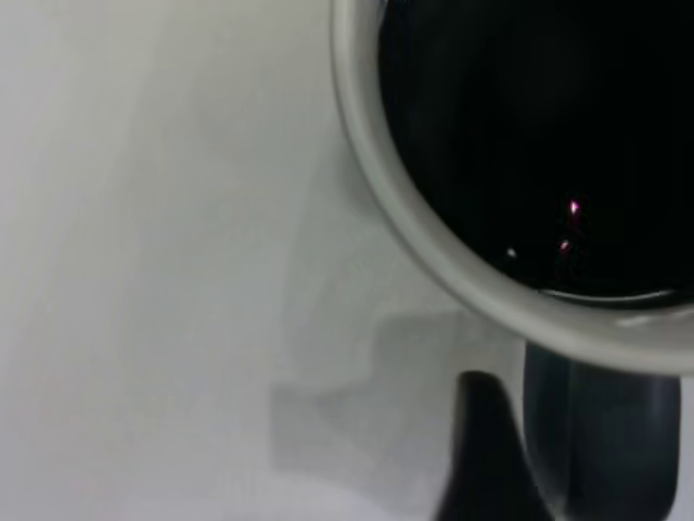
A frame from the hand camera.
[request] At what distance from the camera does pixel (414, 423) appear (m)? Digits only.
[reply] 0.194
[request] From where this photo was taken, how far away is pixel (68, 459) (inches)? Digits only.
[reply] 8.4
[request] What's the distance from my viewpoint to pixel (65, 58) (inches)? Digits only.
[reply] 7.8
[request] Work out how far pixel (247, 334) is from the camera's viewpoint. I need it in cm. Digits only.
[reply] 19.9
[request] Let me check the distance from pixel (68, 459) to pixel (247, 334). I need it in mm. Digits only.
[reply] 73
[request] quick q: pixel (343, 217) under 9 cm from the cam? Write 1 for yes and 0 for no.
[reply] 0
